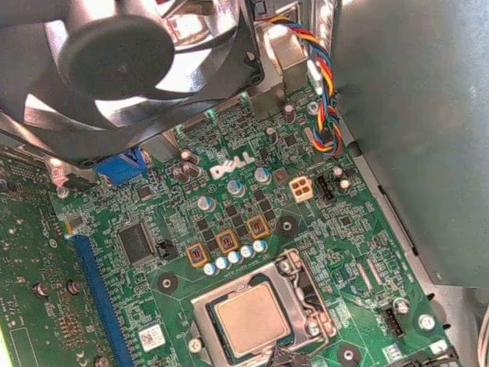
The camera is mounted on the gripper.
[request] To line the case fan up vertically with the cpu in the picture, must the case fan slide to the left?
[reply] no
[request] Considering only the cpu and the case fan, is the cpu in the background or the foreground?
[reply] the background
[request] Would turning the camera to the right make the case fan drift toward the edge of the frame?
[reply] yes
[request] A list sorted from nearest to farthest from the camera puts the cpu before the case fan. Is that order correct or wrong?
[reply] wrong
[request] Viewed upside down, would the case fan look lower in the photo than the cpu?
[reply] yes
